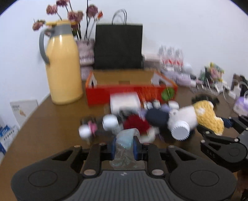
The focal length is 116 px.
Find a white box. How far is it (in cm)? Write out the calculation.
Pixel: (124, 103)
Edges: (109, 103), (140, 103)
Apparent size = 140 − 109 = 31 px
True size ≈ 8.3 cm
Depth = focal length × true size / apparent size = 116 × 8.3 / 31 = 31.1 cm
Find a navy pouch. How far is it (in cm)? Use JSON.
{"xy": [156, 117], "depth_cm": 26.8}
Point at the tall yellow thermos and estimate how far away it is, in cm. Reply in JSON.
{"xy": [63, 69], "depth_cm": 32.4}
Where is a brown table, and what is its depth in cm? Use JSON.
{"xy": [46, 123], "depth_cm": 28.1}
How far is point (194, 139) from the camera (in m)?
0.25
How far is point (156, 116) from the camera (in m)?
0.27
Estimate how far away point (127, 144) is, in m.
0.12
